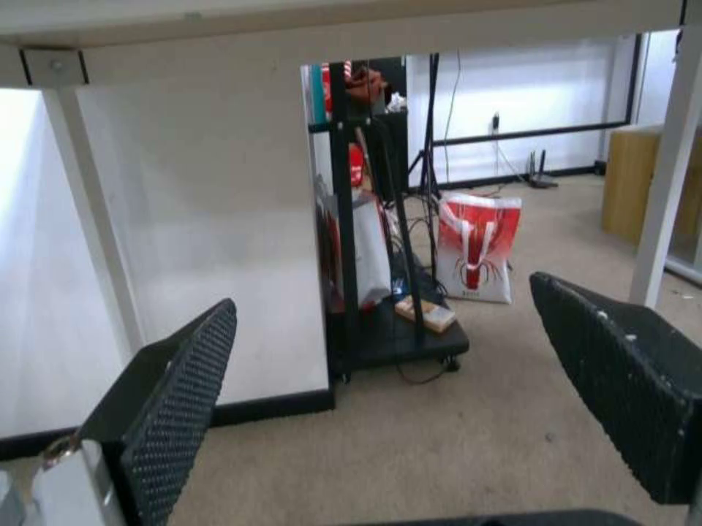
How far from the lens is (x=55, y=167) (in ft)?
2.484

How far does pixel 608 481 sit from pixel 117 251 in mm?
1107

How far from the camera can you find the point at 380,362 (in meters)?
1.042

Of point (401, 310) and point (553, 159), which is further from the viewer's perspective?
point (553, 159)

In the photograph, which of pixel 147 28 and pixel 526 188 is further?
pixel 526 188

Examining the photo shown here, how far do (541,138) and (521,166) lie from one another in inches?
9.04

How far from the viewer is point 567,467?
777 mm

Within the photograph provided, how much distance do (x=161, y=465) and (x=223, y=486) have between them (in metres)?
0.857

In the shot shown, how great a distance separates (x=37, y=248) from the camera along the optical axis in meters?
0.800

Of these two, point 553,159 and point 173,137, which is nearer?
point 173,137

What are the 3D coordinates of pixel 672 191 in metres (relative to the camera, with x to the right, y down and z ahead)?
(0.708, -0.135, 0.786)

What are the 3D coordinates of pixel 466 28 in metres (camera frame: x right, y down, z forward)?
(0.207, -0.335, 0.648)

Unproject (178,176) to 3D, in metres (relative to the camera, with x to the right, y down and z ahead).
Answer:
(-0.393, -0.161, 0.793)

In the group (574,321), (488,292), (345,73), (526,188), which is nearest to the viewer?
(574,321)

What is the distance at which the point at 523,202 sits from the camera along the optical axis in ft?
8.340

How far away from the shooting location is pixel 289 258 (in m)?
0.873

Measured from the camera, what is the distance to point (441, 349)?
104.9 centimetres

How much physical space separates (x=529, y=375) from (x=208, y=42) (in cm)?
103.0

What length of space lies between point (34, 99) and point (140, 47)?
0.305m

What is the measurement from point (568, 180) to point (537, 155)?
307 mm

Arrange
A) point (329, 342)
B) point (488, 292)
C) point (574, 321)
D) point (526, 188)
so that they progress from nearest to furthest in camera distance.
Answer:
1. point (574, 321)
2. point (329, 342)
3. point (488, 292)
4. point (526, 188)

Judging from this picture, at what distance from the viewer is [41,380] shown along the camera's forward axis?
35.07 inches

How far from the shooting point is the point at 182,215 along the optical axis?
816mm
